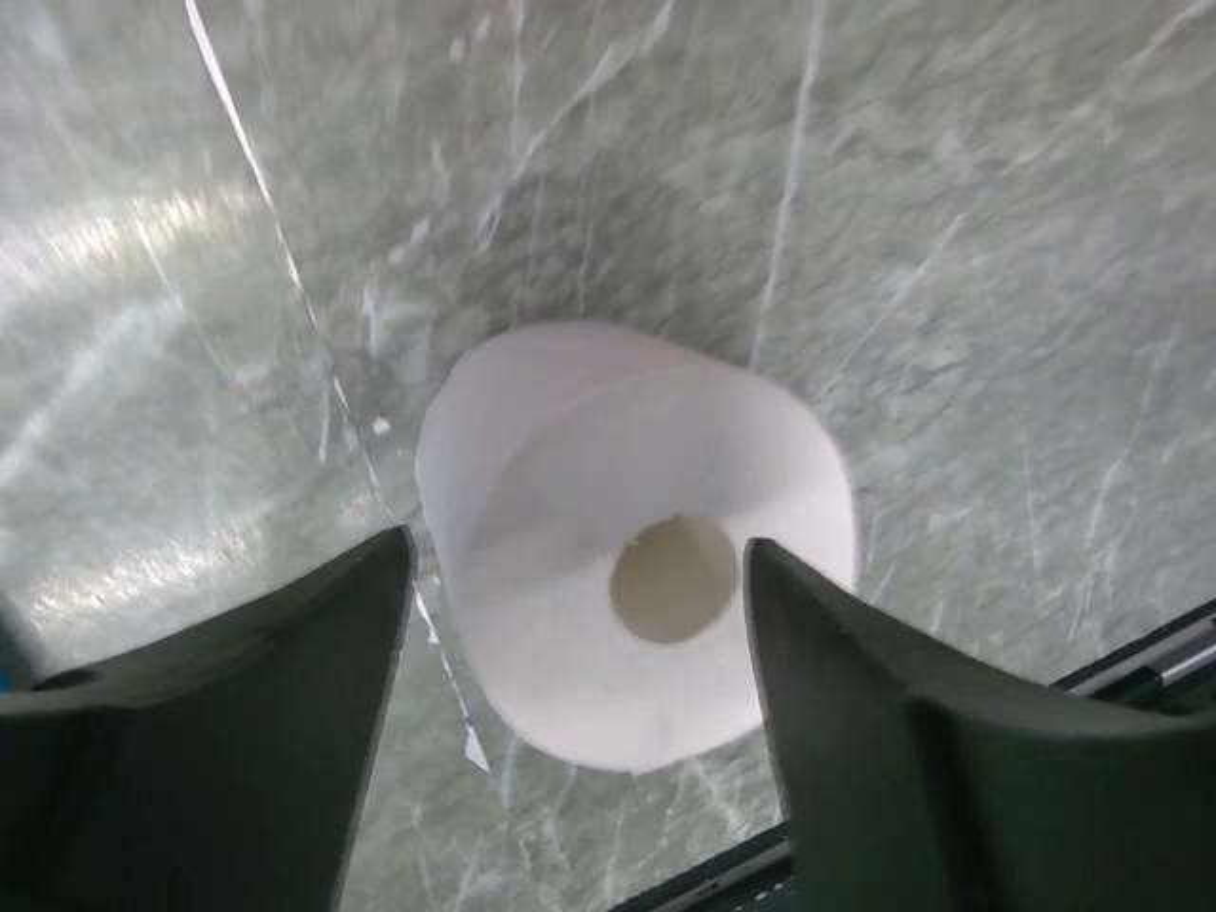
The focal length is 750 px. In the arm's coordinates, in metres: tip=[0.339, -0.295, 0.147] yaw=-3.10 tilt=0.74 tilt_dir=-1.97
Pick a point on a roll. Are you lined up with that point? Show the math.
Roll: at (601, 466)
Going straight down, the gripper lands at: (546, 518)
Offset right in the picture ≈ 0.013 m
Offset up in the picture ≈ 0.011 m
Picture right, in the arm's axes = (cos(yaw), sin(yaw)) = (cos(-3.10), sin(-3.10)) = (-0.999, -0.042)
Picture up, in the arm's axes = (-sin(yaw), cos(yaw)) = (0.042, -0.999)
Move = offset right · picture right + offset up · picture up = 0.013 · (-0.999, -0.042) + 0.011 · (0.042, -0.999) = (-0.013, -0.012) m
Goal = tip + move = (0.339, -0.295) + (-0.013, -0.012) = (0.326, -0.307) m
Distance to move = √((-0.013)² + (-0.012)²) = 0.018 m
Lined up (within 0.02 m)? 0.018 < 0.02, so yes
